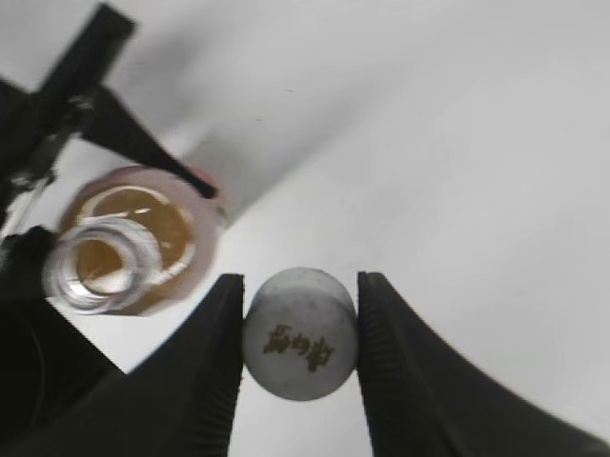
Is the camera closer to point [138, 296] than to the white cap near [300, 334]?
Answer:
No
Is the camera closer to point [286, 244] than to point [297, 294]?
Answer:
No
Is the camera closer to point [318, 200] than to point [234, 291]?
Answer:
No
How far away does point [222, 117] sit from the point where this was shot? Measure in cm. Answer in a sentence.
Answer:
Looking through the camera, point [222, 117] is about 34.6 cm away.
